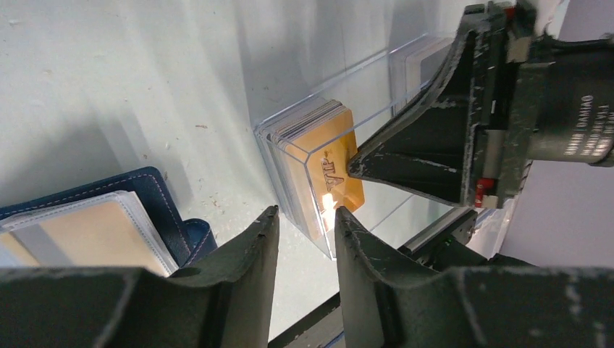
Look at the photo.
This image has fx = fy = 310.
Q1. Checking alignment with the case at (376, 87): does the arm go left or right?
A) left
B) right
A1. B

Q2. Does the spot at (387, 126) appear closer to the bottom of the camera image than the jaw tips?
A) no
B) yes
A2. A

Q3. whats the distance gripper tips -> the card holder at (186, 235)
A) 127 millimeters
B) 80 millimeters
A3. B

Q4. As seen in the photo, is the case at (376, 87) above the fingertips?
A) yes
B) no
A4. A

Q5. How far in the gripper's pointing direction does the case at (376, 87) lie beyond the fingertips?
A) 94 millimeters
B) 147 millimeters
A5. B

